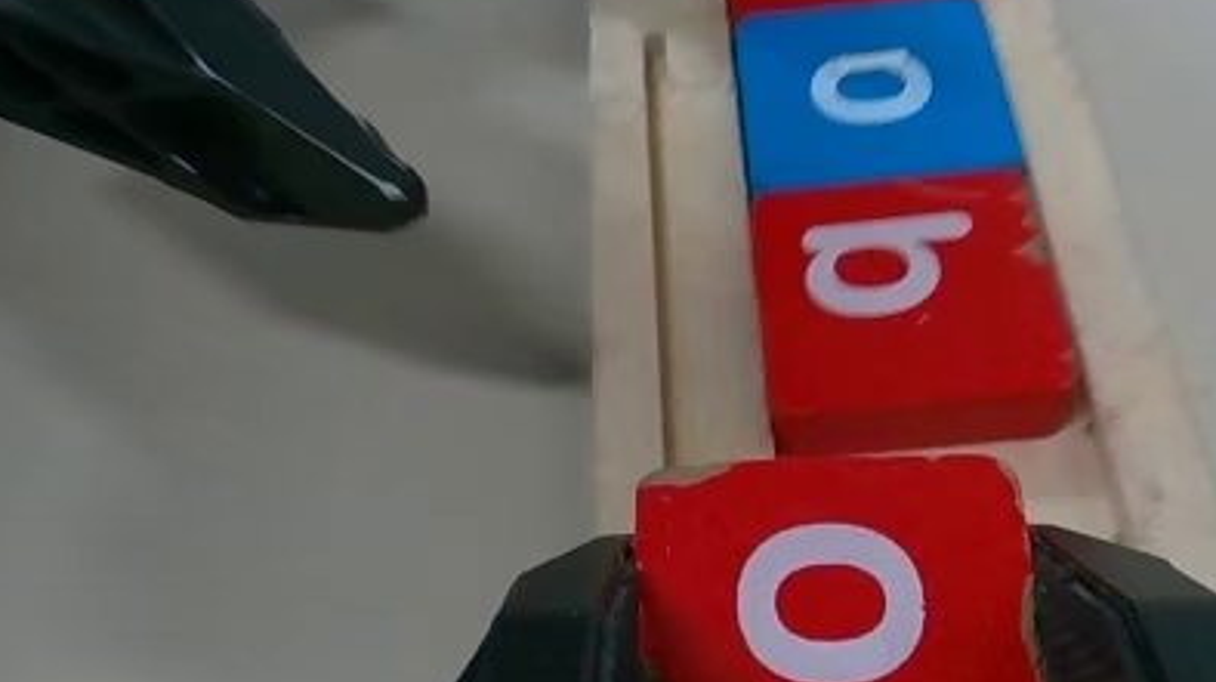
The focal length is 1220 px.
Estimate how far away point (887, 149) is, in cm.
13.8
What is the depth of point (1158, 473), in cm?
12.1
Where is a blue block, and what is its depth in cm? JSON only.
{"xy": [871, 124], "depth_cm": 14.0}
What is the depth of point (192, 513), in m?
0.133
